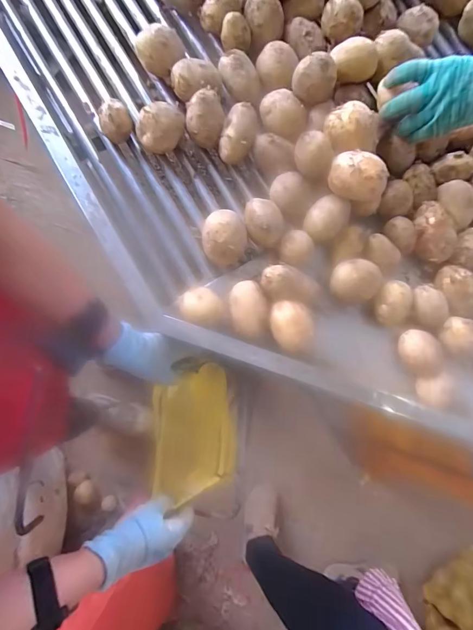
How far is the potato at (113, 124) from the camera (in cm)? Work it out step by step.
Endpoints: (104, 100), (125, 142)
Physical size ~ 7.0 cm
Apparent size = sqrt((125 - 104)**2 + (142 - 100)**2) = 47 px
Focal length ~ 340 px
Depth = focal length * physical size / apparent size = 340 * 7.0 / 47 = 50.6 cm
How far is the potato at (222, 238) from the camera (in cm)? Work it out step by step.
Endpoints: (224, 209), (224, 267)
Physical size ~ 8.6 cm
Apparent size = 267 - 209 = 58 px
Depth = focal length * physical size / apparent size = 340 * 8.6 / 58 = 50.4 cm
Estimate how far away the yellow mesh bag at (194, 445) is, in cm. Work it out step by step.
Endpoints: (189, 372), (189, 502)
Physical size ~ 20.3 cm
Apparent size = 502 - 372 = 130 px
Depth = focal length * physical size / apparent size = 340 * 20.3 / 130 = 53.1 cm
